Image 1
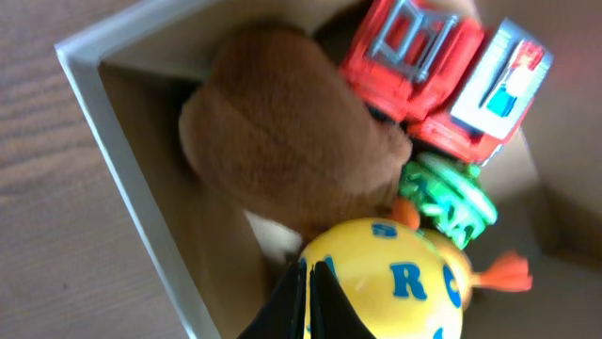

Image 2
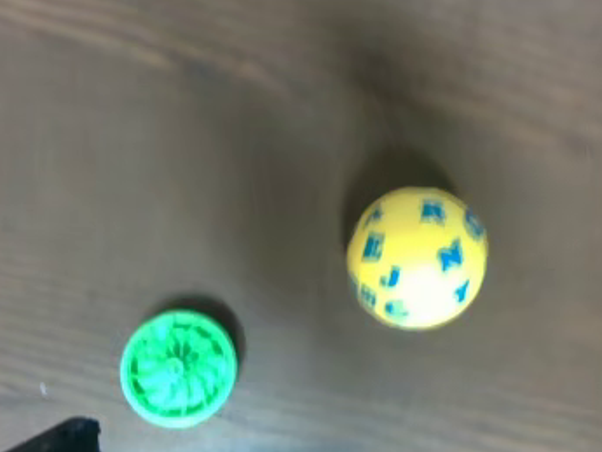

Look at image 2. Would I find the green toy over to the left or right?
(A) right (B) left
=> B
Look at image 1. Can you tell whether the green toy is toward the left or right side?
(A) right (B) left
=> A
